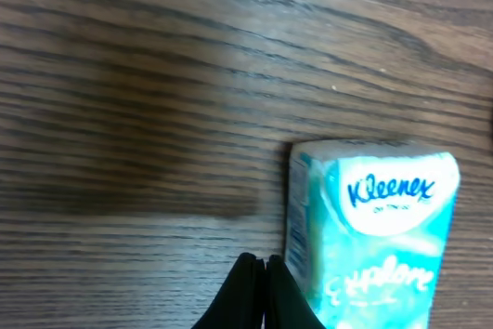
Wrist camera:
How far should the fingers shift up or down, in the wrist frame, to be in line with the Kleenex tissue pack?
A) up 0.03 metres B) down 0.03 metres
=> A) up 0.03 metres
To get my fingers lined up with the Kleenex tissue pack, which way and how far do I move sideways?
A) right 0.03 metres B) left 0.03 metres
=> A) right 0.03 metres
